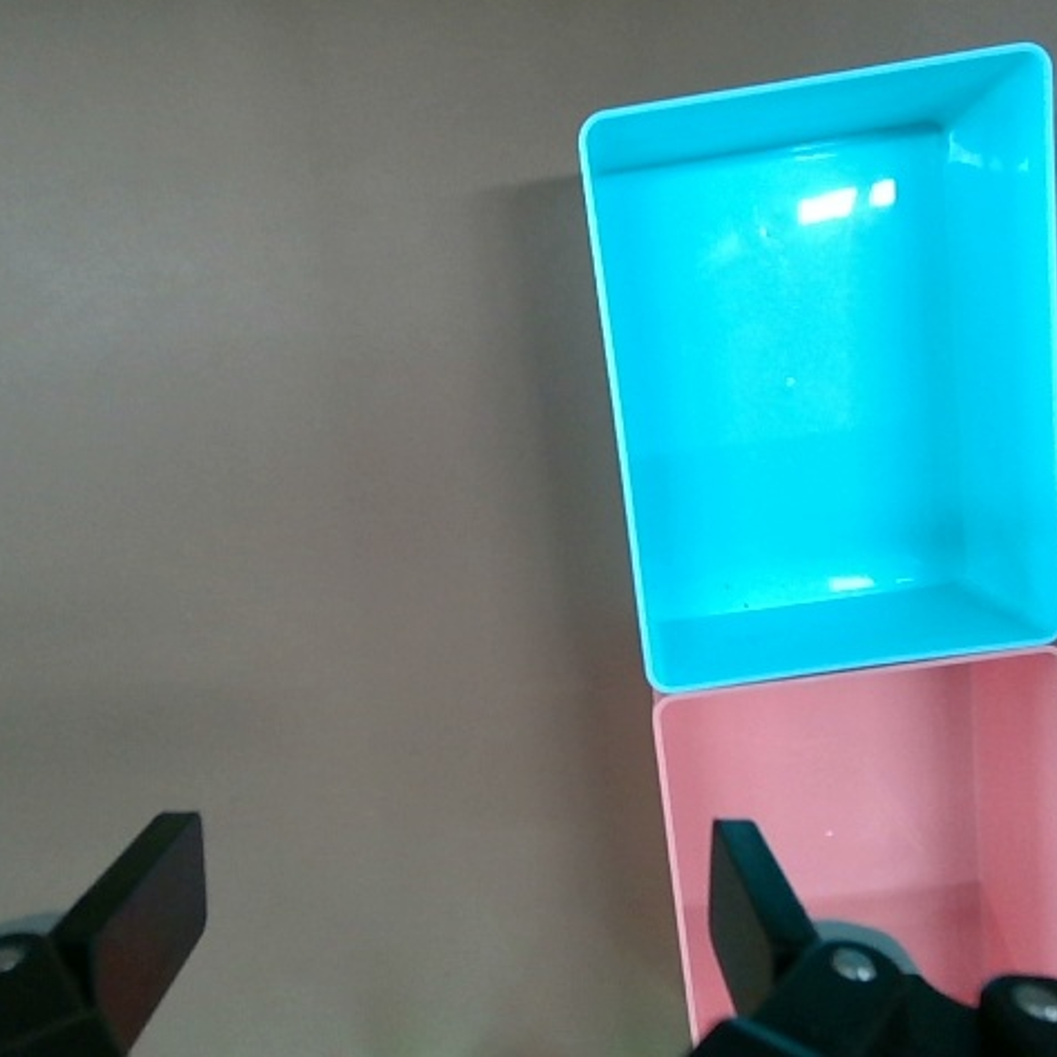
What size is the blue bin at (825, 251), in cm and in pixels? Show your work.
Real size: about 31.0 cm
Opposite edges: (810, 78), (886, 663)
Size in pixels = sqrt((886 - 810)^2 + (663 - 78)^2) = 590 px
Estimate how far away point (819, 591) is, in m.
0.578
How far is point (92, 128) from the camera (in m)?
0.527
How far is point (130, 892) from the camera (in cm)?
12.3
